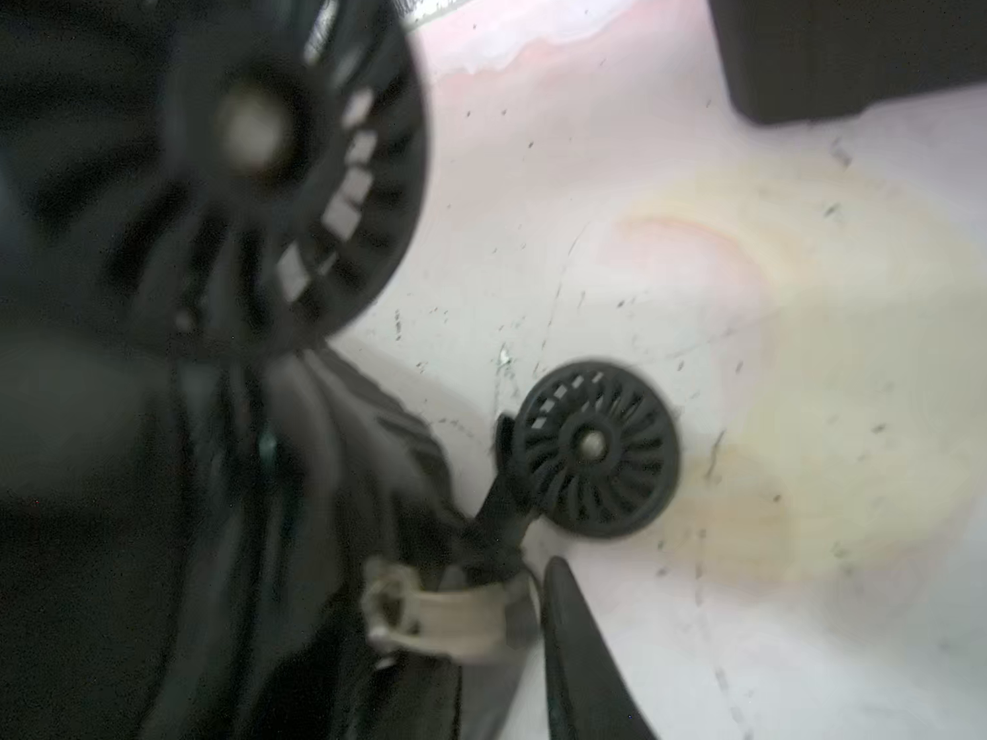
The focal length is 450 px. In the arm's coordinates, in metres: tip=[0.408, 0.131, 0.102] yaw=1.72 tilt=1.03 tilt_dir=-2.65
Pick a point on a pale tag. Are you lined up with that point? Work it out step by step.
Pale tag: at (448, 621)
Spot straight below the gripper: (612, 589)
Gap right in the image ≈ 0.001 m
Gap up in the image ≈ -0.004 m
Image right, in the arm's axes = (cos(yaw), sin(yaw)) = (cos(1.72), sin(1.72)) = (-0.149, 0.989)
Image up, in the arm's axes = (-sin(yaw), cos(yaw)) = (-0.989, -0.149)
Move = gap right * image right + gap up * image up = 0.001 * (-0.149, 0.989) + (-0.004) * (-0.989, -0.149) = (0.004, 0.002) m
Target = tip + move = (0.408, 0.131) + (0.004, 0.002) = (0.412, 0.133) m
Distance to move = sqrt(0.004^2 + 0.002^2) = 0.004 m
Lined up (within 0.02 m)? 0.004 < 0.02, so yes
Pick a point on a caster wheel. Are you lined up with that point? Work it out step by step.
Caster wheel: at (598, 447)
Spot straight below the gripper: (612, 589)
Gap right in the image ≈ 0.007 m (measured parallel to the ground, though from here the point appears left of the landing spot)
Gap up in the image ≈ 0.040 m
Image right, in the arm's axes = (cos(yaw), sin(yaw)) = (cos(1.72), sin(1.72)) = (-0.149, 0.989)
Image up, in the arm's axes = (-sin(yaw), cos(yaw)) = (-0.989, -0.149)
Move = gap right * image right + gap up * image up = 0.007 * (-0.149, 0.989) + 0.040 * (-0.989, -0.149) = (-0.041, 0.001) m
Target = tip + move = (0.408, 0.131) + (-0.041, 0.001) = (0.367, 0.132) m
Distance to move = sqrt((-0.041)^2 + 0.001^2) = 0.041 m
Lined up (within 0.02 m)? 0.041 >= 0.02, so no
